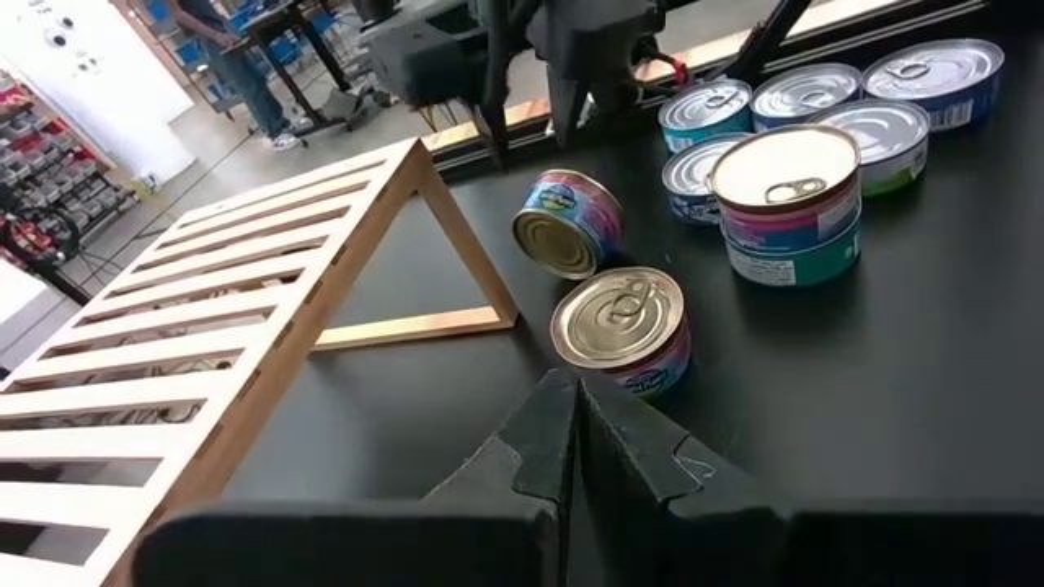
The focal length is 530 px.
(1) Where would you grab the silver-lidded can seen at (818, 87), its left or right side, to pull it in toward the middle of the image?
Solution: left
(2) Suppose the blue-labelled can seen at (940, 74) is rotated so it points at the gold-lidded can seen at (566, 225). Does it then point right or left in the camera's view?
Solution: left
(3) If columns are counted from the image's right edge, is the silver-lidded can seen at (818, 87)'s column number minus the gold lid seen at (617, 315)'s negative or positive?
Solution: negative
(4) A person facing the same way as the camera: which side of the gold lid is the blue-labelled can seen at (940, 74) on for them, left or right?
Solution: right
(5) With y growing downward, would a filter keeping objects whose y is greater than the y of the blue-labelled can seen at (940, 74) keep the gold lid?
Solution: yes
